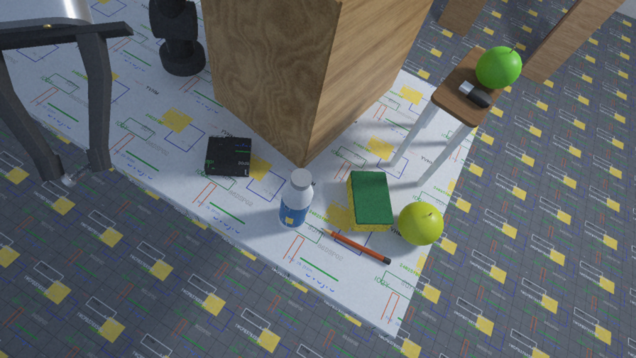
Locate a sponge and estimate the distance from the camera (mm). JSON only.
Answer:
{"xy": [369, 201], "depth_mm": 607}

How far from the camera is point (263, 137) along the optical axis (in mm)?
680

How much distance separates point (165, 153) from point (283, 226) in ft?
0.855

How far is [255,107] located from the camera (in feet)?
2.047

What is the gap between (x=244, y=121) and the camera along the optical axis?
0.689 m

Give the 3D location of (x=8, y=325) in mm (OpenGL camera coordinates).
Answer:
(-1021, -484, -1133)

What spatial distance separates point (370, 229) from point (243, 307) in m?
0.854

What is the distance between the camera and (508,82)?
0.515 metres

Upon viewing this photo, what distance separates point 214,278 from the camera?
1307mm

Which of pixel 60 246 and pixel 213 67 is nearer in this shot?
pixel 213 67

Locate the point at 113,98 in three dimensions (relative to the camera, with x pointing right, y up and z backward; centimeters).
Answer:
(-40.3, 15.9, -67.5)

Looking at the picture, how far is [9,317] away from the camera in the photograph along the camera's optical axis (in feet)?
3.753

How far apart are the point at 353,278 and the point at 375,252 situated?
0.197 feet

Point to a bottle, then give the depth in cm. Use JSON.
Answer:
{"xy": [296, 199], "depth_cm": 50.3}

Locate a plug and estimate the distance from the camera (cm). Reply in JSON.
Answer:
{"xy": [476, 95], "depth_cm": 51.7}

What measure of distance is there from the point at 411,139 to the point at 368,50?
181mm

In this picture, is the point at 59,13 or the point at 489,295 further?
the point at 489,295

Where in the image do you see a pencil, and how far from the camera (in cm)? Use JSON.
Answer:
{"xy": [358, 246], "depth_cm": 59.5}

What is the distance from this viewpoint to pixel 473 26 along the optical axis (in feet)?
7.842

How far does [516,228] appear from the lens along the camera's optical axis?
163.6 centimetres

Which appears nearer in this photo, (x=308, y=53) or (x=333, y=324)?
(x=308, y=53)
